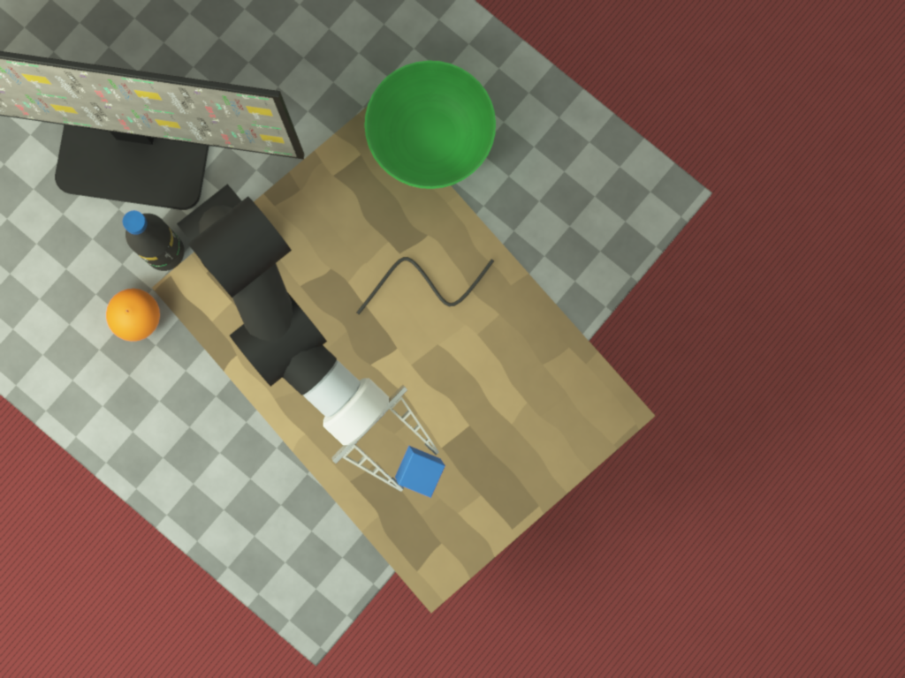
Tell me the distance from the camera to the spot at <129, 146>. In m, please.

approx. 2.38 m

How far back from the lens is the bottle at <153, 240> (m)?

approx. 2.20 m

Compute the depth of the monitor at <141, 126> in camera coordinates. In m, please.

approx. 2.22 m

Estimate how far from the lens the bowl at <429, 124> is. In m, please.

approx. 2.39 m

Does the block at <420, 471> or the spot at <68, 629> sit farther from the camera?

the spot at <68, 629>

